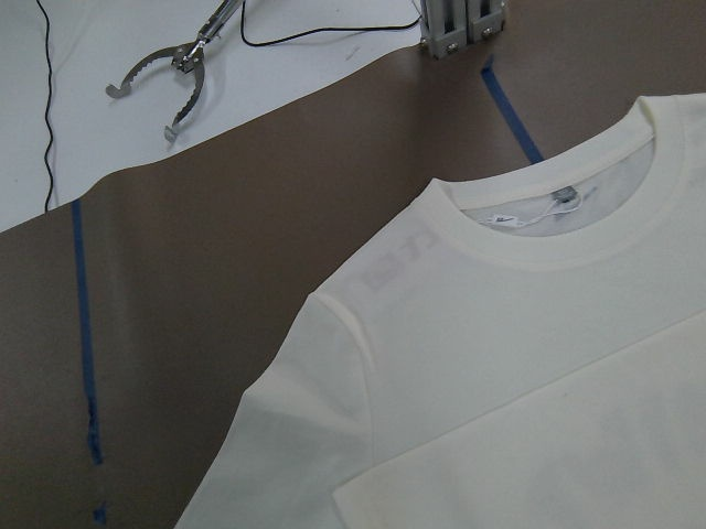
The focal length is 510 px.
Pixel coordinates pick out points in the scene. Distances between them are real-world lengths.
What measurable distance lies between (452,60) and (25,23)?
0.762 m

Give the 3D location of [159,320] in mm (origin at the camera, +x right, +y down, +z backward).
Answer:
(-162, 48, -423)

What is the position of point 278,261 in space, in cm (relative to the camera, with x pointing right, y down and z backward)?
(-6.2, -0.1, -41.7)

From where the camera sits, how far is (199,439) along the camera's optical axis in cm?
37.5

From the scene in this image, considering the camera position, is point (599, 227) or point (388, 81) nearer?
point (599, 227)

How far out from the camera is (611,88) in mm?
404

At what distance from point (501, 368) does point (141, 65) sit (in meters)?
0.626

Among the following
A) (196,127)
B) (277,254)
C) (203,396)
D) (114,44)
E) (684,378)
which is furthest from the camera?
(114,44)

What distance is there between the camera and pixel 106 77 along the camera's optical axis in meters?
0.723

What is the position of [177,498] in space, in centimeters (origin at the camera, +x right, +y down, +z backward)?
(-12.6, 16.8, -36.2)

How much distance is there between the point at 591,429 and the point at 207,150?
392 millimetres

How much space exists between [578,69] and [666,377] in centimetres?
25.2

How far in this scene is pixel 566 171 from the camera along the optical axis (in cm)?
38.5

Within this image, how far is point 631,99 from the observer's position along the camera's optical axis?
0.397m

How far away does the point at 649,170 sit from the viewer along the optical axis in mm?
370

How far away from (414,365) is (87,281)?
0.998 ft

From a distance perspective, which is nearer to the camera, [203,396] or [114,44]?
[203,396]

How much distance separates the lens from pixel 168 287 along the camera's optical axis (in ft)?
1.424

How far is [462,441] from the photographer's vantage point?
32.9 cm

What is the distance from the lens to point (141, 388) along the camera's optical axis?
40.3 centimetres

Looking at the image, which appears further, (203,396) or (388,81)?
(388,81)

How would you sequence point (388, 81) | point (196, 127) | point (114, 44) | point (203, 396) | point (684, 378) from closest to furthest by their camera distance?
point (684, 378) → point (203, 396) → point (388, 81) → point (196, 127) → point (114, 44)

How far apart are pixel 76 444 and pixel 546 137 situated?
1.445ft
